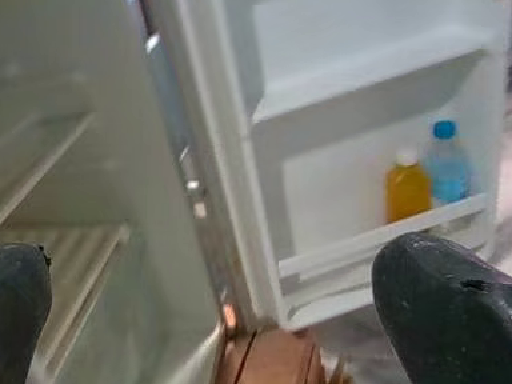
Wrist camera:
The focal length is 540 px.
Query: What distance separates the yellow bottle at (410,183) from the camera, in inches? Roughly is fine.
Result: around 30 in
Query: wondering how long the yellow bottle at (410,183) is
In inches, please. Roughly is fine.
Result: around 4 in
